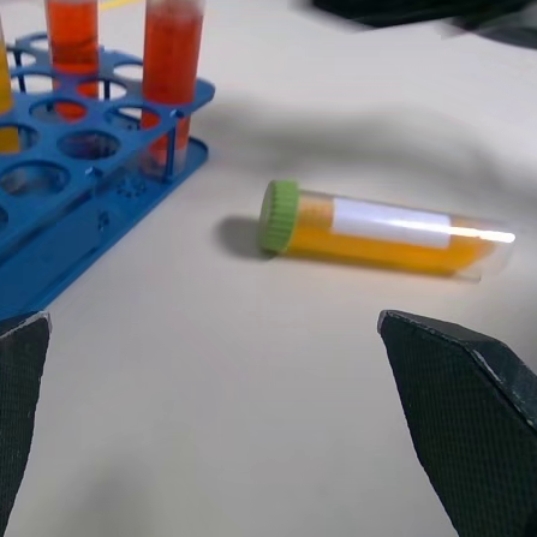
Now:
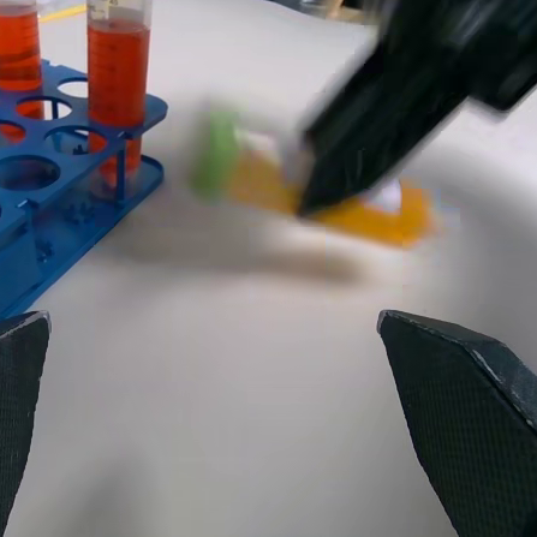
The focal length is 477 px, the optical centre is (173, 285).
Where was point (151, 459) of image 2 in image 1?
[202, 399]
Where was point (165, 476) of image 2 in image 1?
[214, 413]
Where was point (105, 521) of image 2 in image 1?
[162, 447]
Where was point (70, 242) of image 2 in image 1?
[122, 213]
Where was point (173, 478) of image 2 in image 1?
[222, 416]
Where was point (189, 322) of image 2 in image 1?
[234, 286]
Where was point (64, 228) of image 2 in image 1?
[119, 200]
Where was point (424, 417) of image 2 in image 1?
on the gripper
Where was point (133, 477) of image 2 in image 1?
[187, 413]
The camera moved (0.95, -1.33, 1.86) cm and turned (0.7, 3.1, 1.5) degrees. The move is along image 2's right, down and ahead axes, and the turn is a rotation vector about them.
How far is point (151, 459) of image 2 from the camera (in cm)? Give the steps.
Same point in image 1: (202, 399)
Lens distortion: small
Without the rotation = (202, 399) rotated by (-0.7, -3.1, -1.5) degrees = (179, 404)
Shift in y = 404 - 459 = -55 px
Pixels from centre = 404 - 285 = 119 px
Depth = (focal length · move down - pixels from centre · move ahead) / shift = (477 · (-1.33) - 119 · 1.86) / (-55) = (-634.41 - 221.34) / (-55) = -855.75 / (-55) = 15.6 cm
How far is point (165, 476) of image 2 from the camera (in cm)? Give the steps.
Same point in image 1: (214, 413)
Lens distortion: small
Without the rotation = (214, 413) rotated by (-0.7, -3.1, -1.5) degrees = (192, 418)
Shift in y = 418 - 476 = -58 px
Pixels from centre = 418 - 285 = 133 px
Depth = (focal length · move down - pixels from centre · move ahead) / shift = (477 · (-1.33) - 133 · 1.86) / (-58) = (-634.41 - 247.38) / (-58) = -881.79 / (-58) = 15.2 cm
